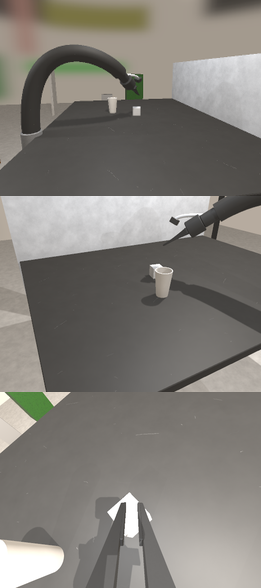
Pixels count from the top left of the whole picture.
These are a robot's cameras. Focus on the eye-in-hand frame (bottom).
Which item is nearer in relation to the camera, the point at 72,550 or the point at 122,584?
the point at 122,584

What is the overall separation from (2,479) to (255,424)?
2.281 feet

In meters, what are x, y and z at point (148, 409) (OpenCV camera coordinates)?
(0.053, -0.234, 0.353)

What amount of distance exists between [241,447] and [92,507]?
334 millimetres

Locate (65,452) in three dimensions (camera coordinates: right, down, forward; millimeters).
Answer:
(-198, -113, 366)

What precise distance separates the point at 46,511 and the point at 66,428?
0.946ft

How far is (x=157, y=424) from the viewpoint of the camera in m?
0.32

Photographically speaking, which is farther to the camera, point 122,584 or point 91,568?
point 91,568

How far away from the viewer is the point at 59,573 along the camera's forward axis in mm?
229

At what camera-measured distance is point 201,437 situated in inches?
10.73

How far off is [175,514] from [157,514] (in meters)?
0.03

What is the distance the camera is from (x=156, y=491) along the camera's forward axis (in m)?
0.25

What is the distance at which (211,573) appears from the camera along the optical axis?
177mm

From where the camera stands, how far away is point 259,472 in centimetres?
21.5

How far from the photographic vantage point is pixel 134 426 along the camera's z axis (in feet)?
1.11

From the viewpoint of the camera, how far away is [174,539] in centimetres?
20.6

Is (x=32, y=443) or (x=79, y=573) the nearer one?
(x=79, y=573)
